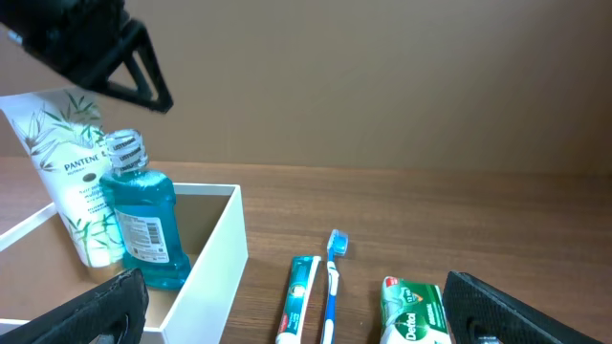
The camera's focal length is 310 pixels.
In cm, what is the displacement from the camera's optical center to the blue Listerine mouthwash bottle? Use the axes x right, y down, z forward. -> (-15.2, 1.5, 28.2)
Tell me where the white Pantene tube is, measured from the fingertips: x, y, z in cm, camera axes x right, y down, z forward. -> (-22.5, -8.2, 18.3)
